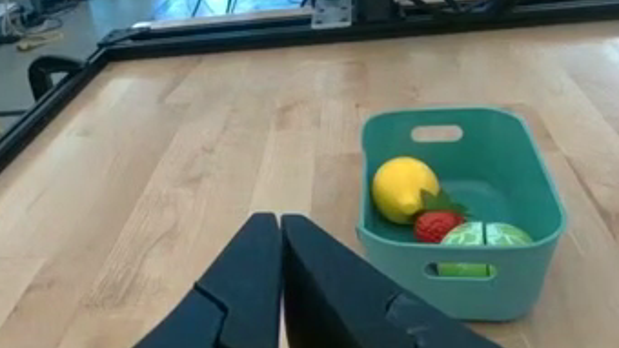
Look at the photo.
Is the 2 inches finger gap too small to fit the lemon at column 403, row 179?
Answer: no
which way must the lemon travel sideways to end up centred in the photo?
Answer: left
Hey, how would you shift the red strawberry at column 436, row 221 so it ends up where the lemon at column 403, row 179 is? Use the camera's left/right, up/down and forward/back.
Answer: left 0.5 inches, then up 0.9 inches, then forward 1.0 inches
